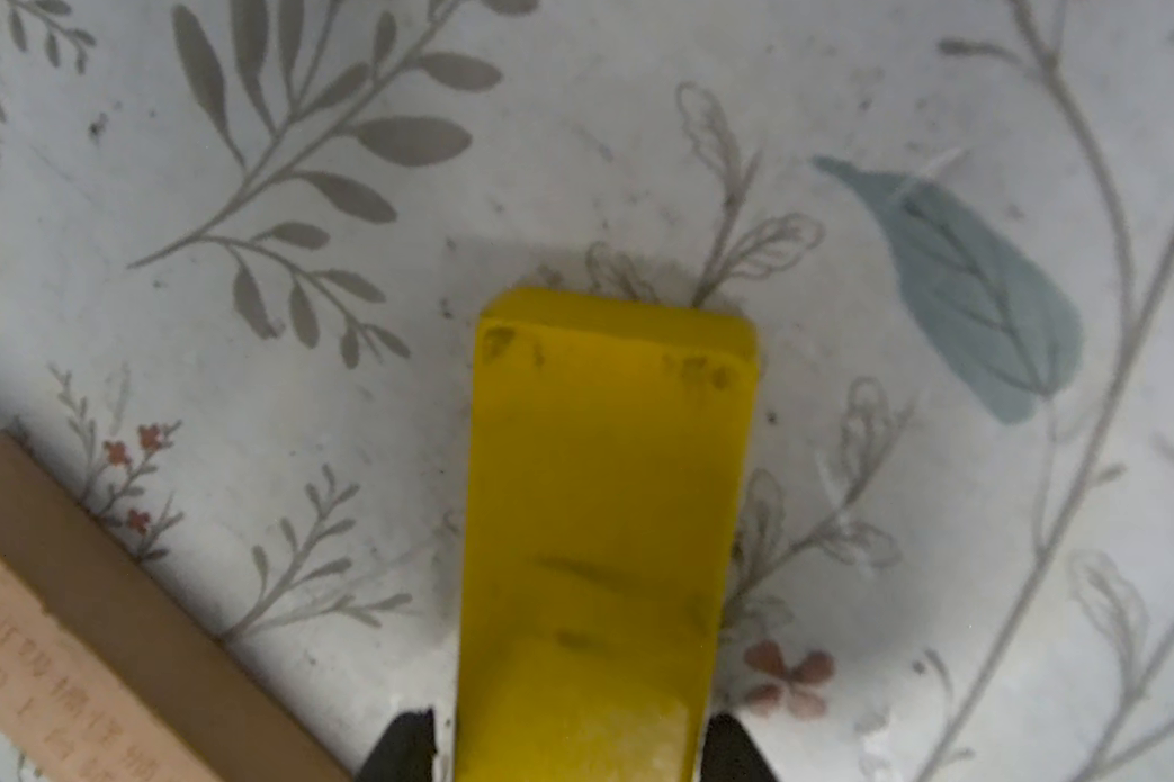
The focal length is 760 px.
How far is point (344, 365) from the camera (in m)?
0.100
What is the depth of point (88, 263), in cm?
10.4
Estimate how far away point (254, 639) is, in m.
0.114
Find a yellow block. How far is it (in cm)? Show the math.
Location: (600, 510)
Edges: (461, 642), (712, 677)
Size in the image = sqrt((712 - 461)^2 + (677 - 642)^2) = 253 px
Real size ≈ 2.9 cm
Distance from the camera = focal length * real size / size in the image = 760 * 2.9 / 253 = 8.7 cm
